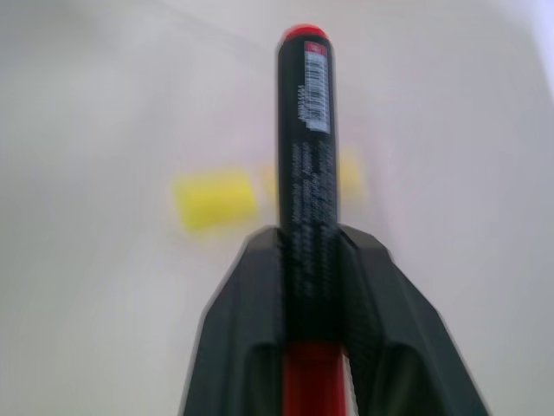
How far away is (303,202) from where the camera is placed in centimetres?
8.3

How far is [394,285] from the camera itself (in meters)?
0.065

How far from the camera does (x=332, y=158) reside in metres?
0.088

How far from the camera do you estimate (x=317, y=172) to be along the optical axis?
3.32 inches

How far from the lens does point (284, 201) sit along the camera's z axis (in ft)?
0.283

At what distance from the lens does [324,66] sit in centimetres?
9.0

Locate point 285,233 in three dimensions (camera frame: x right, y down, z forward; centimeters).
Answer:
(0.3, 0.6, 8.4)

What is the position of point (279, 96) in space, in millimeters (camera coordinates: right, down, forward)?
(2, -30, 92)

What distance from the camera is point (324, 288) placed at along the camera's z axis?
3.06 inches

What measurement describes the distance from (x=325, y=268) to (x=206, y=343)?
0.105 feet

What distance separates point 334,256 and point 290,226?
0.013m

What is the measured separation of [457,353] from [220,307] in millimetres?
43

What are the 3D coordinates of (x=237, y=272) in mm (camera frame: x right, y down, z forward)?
(-7, 13, 70)

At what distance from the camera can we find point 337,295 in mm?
78

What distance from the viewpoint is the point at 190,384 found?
2.08 inches
